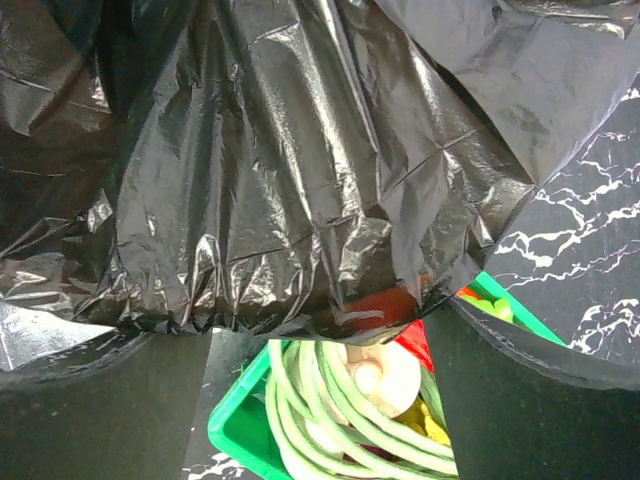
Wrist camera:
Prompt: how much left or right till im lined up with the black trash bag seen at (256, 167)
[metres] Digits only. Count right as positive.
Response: -0.016

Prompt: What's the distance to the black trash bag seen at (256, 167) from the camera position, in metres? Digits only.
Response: 0.102

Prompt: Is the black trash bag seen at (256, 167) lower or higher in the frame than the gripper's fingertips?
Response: higher

